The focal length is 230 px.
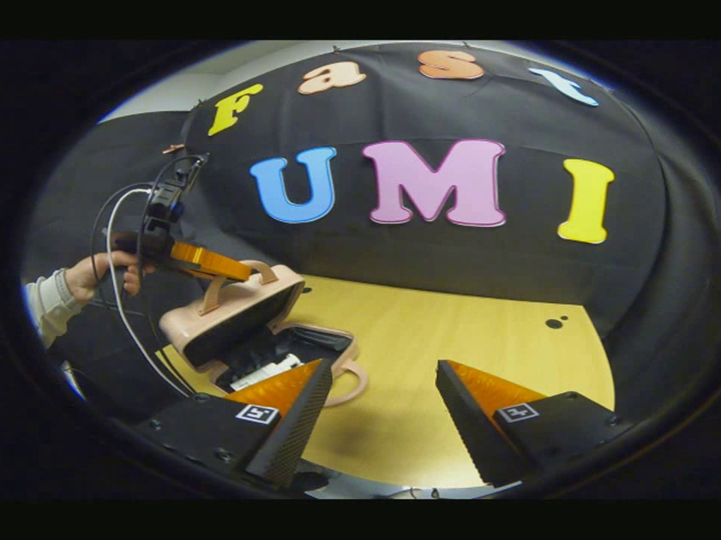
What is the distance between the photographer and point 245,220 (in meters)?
0.828

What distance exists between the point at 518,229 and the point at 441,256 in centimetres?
25.9

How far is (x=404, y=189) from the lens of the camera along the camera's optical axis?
0.591m

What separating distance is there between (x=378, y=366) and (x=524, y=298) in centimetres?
54.6

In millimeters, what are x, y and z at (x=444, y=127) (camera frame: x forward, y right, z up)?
(442, 210, 439)

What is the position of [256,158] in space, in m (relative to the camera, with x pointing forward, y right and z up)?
(0.692, -0.409, 0.499)

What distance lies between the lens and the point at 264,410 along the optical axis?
6.9cm

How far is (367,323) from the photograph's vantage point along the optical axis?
635 millimetres

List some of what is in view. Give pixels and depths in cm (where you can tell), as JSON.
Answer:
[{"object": "lid", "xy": [233, 314]}, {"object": "light sleeve", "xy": [49, 300]}, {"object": "yellow wooden table", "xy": [435, 352], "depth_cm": 49.2}, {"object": "suitcase", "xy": [323, 341], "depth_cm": 48.9}, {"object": "cable", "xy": [119, 300]}]

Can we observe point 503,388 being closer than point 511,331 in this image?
Yes

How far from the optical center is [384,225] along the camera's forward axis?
0.679 m

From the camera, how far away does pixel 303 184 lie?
2.305ft

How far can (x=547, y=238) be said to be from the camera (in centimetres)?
47.0

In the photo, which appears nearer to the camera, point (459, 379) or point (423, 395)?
point (459, 379)

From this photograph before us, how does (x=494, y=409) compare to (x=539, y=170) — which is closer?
(x=494, y=409)

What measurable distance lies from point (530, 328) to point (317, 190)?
82.8 centimetres

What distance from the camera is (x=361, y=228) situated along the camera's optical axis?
28.10 inches

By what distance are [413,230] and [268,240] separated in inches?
22.95
